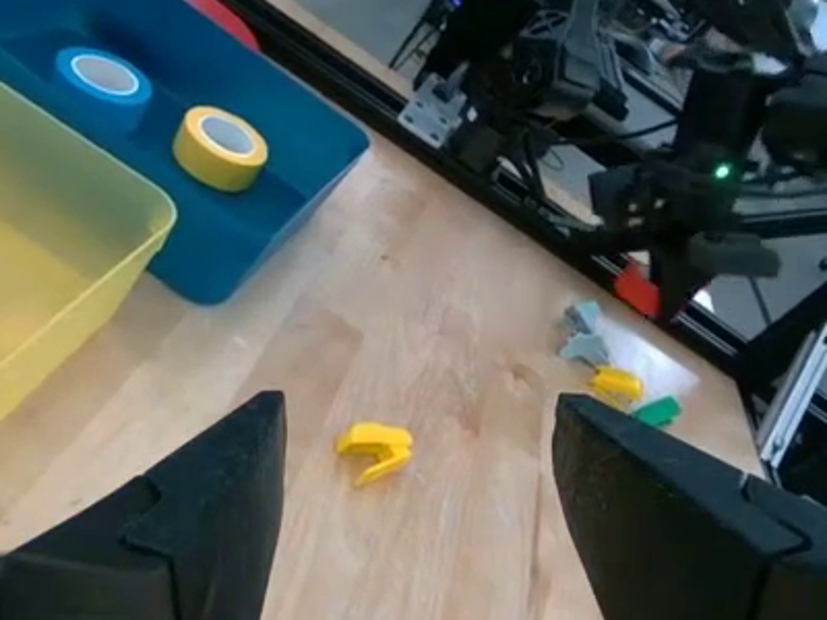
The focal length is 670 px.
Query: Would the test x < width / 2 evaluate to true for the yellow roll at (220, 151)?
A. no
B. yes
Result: B. yes
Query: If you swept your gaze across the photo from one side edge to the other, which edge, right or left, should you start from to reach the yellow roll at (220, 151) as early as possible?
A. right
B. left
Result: B. left
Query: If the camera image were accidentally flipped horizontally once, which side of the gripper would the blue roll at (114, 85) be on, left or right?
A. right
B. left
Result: A. right
